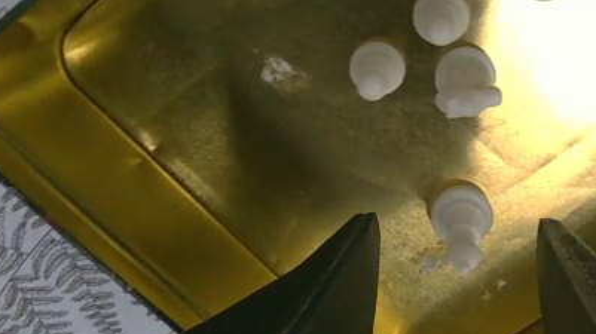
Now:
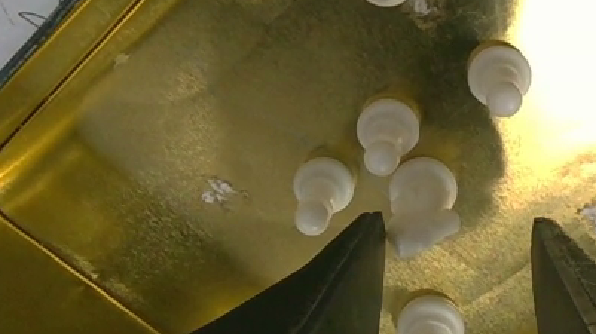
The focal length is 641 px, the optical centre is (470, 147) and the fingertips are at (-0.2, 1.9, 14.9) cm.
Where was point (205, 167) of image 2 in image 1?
[267, 46]
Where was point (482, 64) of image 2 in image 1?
out of view
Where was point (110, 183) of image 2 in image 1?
[177, 57]
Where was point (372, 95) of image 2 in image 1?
out of view
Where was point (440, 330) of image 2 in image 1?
[473, 212]
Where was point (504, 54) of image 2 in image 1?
out of view
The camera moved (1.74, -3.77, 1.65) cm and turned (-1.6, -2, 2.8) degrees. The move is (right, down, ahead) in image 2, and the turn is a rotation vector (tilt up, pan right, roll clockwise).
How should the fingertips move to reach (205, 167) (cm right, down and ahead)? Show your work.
Match in image 1: (267, 46)
Lens distortion: small
With the camera's turn undone = (267, 46) rotated by (1.6, 2, -2.8) degrees = (285, 38)
Shift in y = 38 − 167 = -129 px
Pixels from centre = 38 − 147 = -109 px
Depth = (focal length × move down − pixels from centre × move ahead) / shift = (641 × (-3.77) − (-109) × 1.65) / (-129) = (-2416.57 − (-179.85)) / (-129) = -2236.72 / (-129) = 17.3 cm
Right of the camera = (x − centre x) × depth / focal length = (205 − 470) × 17.3 / 641 = -7.2 cm
Down from the camera = (y − centre y) × depth / focal length = (167 − 147) × 17.3 / 641 = 0.5 cm
From the fingertips = (right, down, depth) − fingertips = (-7.2, 0.5, 17.3) − (-0.2, 1.9, 14.9) = (-7.0, -1.4, 2.4) cm
If I closed now, would that point be between the fingertips? no
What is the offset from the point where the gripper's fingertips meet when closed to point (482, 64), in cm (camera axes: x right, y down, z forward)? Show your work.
Match in image 1: out of view, so can't triangulate
Depth by eye ≈ 15.8 cm
Right of the camera = (x − centre x) × depth / focal length = (482 − 470) × 15.8 / 641 = 0.3 cm
Down from the camera = (y − centre y) × depth / focal length = (64 − 147) × 15.8 / 641 = -2.0 cm
From the fingertips = (right, down, depth) − fingertips = (0.3, -2.0, 15.8) − (-0.2, 1.9, 14.9) = (0.5, -3.9, 0.9) cm
If I closed now, would that point be between the fingertips? no
